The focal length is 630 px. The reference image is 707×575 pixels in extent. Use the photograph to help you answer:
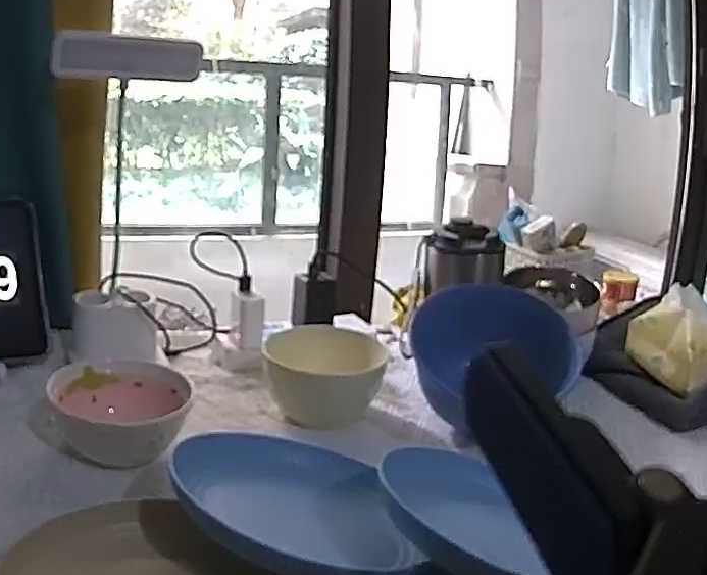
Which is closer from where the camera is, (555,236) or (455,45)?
(555,236)

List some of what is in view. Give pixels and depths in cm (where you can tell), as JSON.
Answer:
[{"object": "desk lamp", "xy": [124, 57], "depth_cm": 53.9}, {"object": "pink bowl", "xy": [119, 410]}, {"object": "blue plate", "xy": [286, 507], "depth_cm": 42.5}, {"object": "cream bowl", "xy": [323, 374]}]

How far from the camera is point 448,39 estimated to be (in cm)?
238.9

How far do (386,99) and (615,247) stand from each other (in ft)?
6.464

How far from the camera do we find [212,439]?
0.428 metres

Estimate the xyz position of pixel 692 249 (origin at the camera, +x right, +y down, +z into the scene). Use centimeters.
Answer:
(75.6, -4.6, 123.8)

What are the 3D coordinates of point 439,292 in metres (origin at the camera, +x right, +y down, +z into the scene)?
(0.084, 0.006, 0.608)

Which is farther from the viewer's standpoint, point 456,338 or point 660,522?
point 456,338

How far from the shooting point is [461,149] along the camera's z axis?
8.734 ft

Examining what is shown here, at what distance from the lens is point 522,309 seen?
0.619m

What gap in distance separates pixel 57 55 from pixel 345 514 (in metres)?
0.467

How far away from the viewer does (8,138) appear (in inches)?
22.27

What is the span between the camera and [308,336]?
2.080 ft

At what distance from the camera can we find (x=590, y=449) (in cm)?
8.9

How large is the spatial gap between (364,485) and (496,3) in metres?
2.402

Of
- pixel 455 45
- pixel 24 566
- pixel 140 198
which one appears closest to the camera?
pixel 24 566

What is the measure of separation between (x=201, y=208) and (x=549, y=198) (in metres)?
1.519

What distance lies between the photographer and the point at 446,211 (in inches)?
104.31
